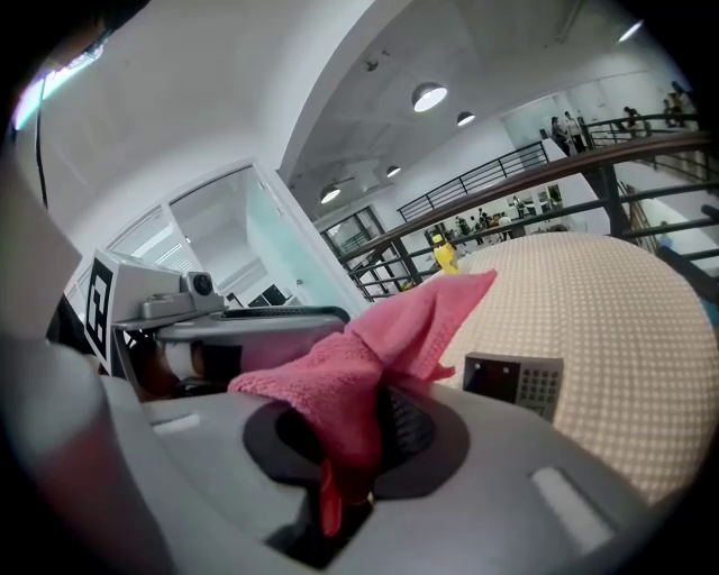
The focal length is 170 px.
The point at x=305, y=244 closer than the point at x=508, y=285?
a: Yes
b: No
Answer: b
Depth reading at the point at x=426, y=156?
a: 2.50 m
b: 5.35 m
c: 1.17 m
Answer: b
Distance of the point at x=326, y=145 from the lens?
a: 1.71 m
b: 3.64 m
Answer: b
Which is closer to the camera if you compare the point at x=309, y=246 and the point at x=469, y=350?
a: the point at x=309, y=246
b: the point at x=469, y=350
Answer: b
How far from the camera would you say the point at x=488, y=153 is?
a: 2.75 m
b: 4.04 m
c: 5.94 m
Answer: b
How long would a straight line from the point at x=309, y=246 to the point at x=305, y=244 be?
a: 0.12 m
b: 0.23 m
c: 0.03 m
d: 0.06 m
Answer: d
